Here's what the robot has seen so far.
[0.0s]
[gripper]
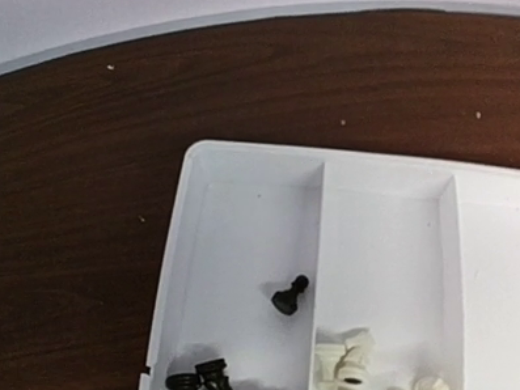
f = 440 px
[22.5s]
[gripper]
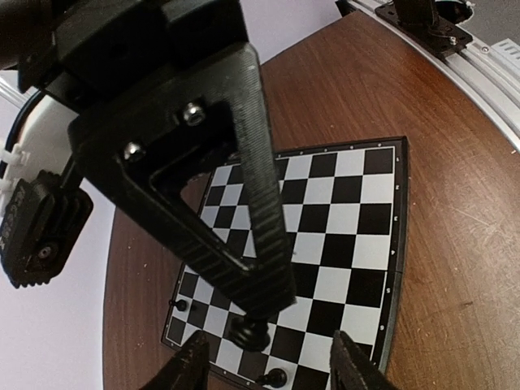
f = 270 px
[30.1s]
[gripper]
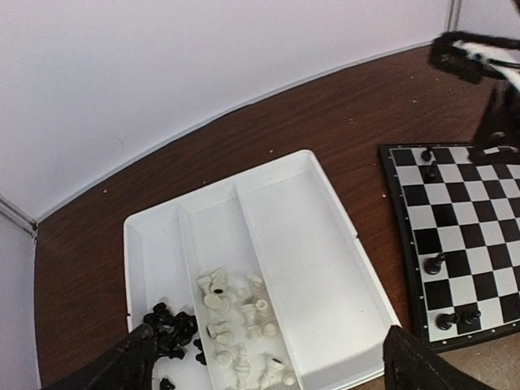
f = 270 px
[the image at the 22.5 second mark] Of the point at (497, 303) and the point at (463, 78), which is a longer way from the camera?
The point at (463, 78)
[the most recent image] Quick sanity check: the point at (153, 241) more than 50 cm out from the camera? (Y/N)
N
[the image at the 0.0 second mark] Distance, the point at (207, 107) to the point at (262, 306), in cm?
16.1 cm
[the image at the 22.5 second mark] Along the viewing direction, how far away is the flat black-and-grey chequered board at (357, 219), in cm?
24.9 cm
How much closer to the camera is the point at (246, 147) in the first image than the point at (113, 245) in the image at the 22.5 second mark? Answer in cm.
27.6 cm
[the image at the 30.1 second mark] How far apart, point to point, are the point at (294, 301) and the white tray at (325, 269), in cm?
4.9 cm
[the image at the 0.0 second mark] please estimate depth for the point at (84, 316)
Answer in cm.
26.0 cm
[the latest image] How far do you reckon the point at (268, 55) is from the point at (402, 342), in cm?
50.7 cm
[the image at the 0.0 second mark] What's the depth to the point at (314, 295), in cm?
25.3 cm
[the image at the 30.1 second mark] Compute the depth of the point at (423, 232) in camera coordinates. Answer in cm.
27.9 cm
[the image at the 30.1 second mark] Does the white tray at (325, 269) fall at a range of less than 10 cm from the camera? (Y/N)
N
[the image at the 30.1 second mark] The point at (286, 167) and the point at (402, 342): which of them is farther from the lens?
The point at (286, 167)
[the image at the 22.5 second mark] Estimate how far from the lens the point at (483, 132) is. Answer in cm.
22.0 cm
